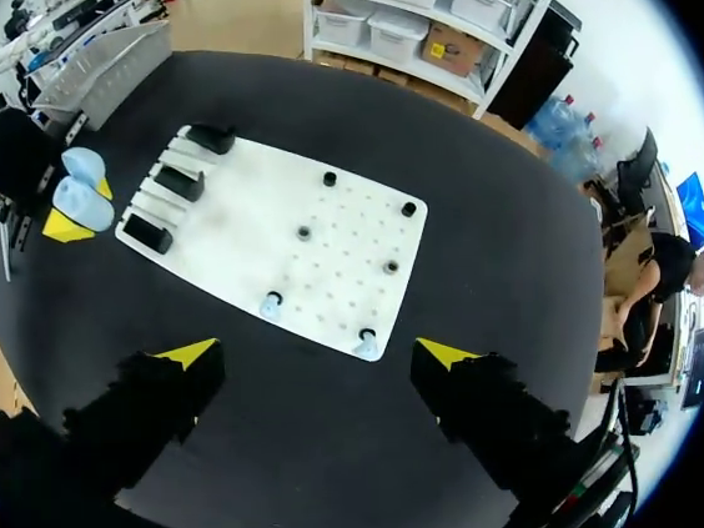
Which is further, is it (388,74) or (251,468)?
(388,74)

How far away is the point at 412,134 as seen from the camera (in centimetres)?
28.3

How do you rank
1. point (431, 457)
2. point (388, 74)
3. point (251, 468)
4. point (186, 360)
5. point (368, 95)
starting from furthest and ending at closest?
point (388, 74) → point (368, 95) → point (431, 457) → point (251, 468) → point (186, 360)

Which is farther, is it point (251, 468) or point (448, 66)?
point (448, 66)

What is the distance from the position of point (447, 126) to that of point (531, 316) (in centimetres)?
25.4

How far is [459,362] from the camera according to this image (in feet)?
0.269

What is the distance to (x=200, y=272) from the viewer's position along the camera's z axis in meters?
0.206

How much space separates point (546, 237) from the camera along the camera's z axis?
0.900ft

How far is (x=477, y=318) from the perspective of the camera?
0.236 meters

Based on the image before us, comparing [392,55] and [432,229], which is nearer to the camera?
[432,229]

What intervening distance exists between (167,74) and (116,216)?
0.895ft

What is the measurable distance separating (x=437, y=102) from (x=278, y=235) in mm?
286

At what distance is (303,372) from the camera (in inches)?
8.06

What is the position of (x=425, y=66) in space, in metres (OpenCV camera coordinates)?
(0.470, -1.152, 1.201)

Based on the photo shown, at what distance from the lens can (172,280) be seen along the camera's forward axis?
20.4cm

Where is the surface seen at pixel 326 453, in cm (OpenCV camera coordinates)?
(-1.8, 16.7, 18.7)

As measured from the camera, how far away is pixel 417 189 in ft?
0.860

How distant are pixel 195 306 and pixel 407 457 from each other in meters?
0.240

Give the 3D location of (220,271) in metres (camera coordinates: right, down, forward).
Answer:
(-0.113, 0.007, 0.209)

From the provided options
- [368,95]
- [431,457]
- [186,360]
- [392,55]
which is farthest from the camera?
[392,55]

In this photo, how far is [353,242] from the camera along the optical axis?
0.232m

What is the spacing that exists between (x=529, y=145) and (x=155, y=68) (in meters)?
1.962

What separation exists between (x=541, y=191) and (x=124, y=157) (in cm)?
57.0
